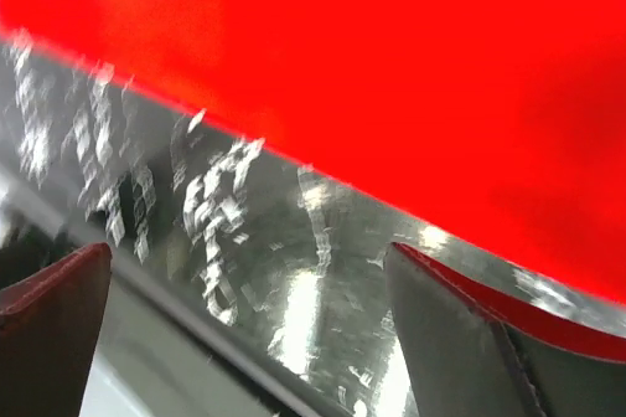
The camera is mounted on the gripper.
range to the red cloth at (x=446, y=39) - 15.8 cm
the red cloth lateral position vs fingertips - 6.6 cm right
